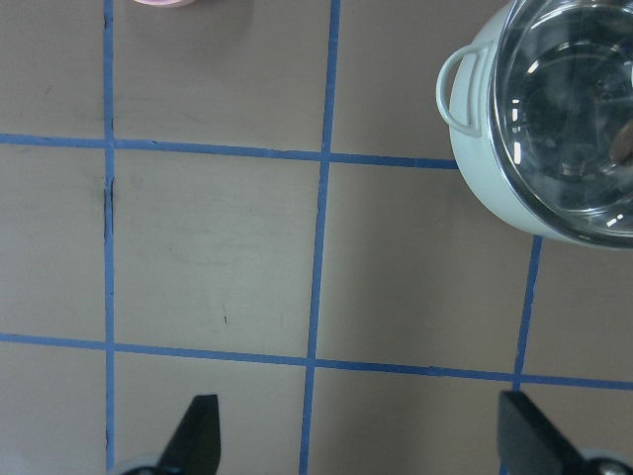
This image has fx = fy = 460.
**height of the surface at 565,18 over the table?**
66mm

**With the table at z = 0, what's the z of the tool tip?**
357mm

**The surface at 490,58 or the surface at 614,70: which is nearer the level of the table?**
the surface at 614,70

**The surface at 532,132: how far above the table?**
46mm

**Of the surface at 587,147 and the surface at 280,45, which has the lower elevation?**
the surface at 280,45

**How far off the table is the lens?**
507mm

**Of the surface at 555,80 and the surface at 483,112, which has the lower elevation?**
the surface at 555,80

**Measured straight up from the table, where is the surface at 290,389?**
0mm

